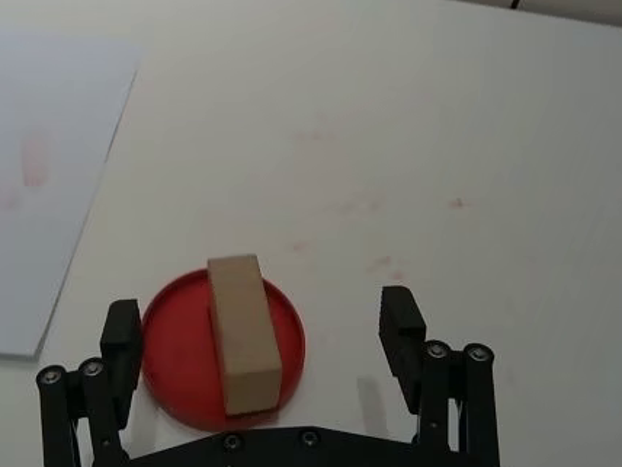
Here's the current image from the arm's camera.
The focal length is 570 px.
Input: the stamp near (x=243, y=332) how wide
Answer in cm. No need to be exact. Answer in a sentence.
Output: The physical width of the stamp near (x=243, y=332) comes out to 2 cm.
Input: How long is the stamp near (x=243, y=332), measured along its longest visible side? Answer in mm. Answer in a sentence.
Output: Judging from the image, the stamp near (x=243, y=332) is about 58 mm long.
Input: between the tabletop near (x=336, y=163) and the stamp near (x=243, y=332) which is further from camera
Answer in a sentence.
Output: Between the tabletop near (x=336, y=163) and the stamp near (x=243, y=332), the object deeper in the scene is the tabletop.
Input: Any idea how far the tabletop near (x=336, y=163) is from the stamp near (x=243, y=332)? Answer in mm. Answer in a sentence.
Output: distance from the tabletop near (x=336, y=163) to the stamp near (x=243, y=332) is roughly 135 mm
